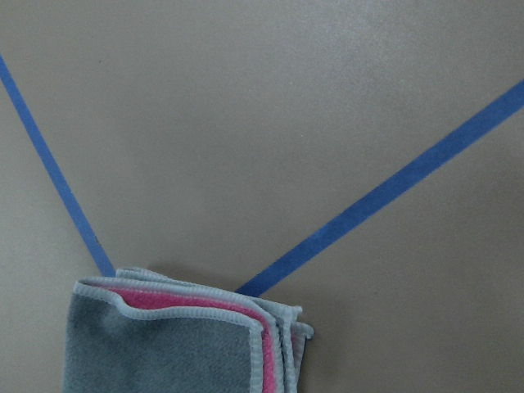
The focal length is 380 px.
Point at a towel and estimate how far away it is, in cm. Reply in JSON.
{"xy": [148, 332], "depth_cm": 20.0}
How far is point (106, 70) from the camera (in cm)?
25.7
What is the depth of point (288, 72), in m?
0.211
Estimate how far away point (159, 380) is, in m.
0.201
